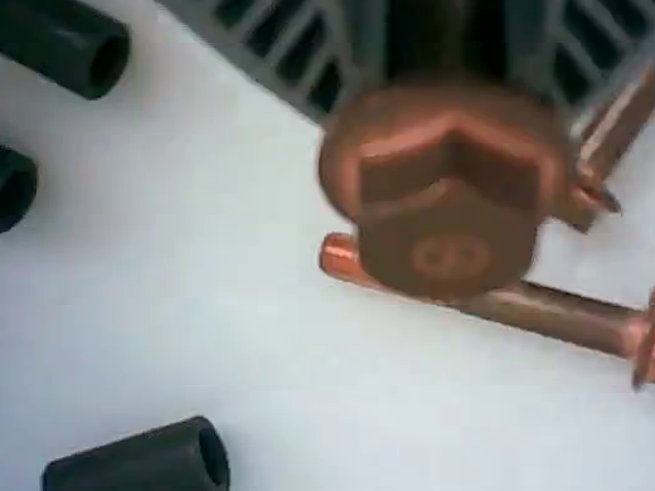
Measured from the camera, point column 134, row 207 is 23.4 cm away.
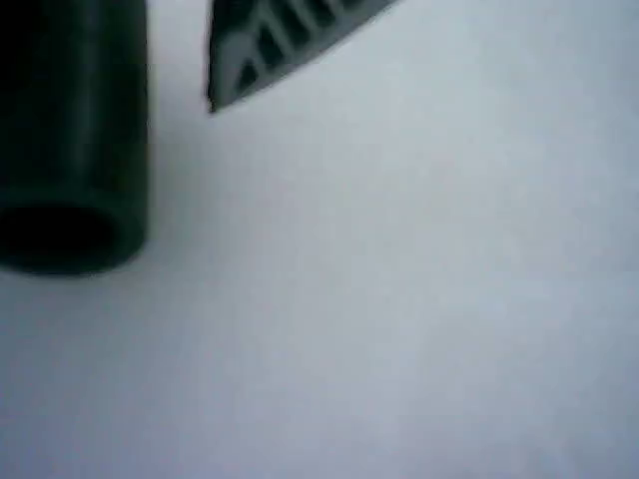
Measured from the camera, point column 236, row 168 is 14.3 cm away.
